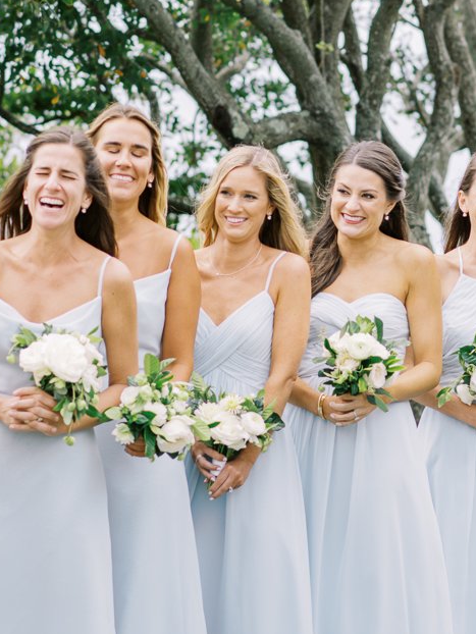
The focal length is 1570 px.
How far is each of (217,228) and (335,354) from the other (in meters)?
0.84

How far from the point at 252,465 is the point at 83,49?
316 inches

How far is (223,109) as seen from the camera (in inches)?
518

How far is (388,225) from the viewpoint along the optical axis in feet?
21.0

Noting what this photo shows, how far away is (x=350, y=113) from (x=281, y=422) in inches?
410

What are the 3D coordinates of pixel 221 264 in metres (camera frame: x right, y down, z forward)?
(-0.06, -0.21, 6.21)

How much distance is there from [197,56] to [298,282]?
799 centimetres

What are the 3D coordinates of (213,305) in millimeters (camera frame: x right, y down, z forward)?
(-94, -46, 6132)

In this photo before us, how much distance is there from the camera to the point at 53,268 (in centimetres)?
567

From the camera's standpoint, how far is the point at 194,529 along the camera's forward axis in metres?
6.02

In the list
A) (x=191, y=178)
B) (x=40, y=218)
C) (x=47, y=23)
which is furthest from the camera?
(x=191, y=178)

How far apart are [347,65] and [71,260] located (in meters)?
9.87

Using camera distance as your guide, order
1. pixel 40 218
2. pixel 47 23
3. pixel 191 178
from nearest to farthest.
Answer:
pixel 40 218
pixel 47 23
pixel 191 178

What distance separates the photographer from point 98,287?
5653mm

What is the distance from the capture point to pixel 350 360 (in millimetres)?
5762

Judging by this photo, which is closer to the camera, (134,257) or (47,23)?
(134,257)

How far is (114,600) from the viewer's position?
5814mm

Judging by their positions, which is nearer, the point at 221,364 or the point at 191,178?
the point at 221,364

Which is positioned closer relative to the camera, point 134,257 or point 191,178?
point 134,257

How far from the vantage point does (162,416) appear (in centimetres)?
536

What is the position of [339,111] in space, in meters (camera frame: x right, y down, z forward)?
(0.89, -1.80, 13.67)

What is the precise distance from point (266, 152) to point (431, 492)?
1498mm

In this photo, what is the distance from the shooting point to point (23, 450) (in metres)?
5.60
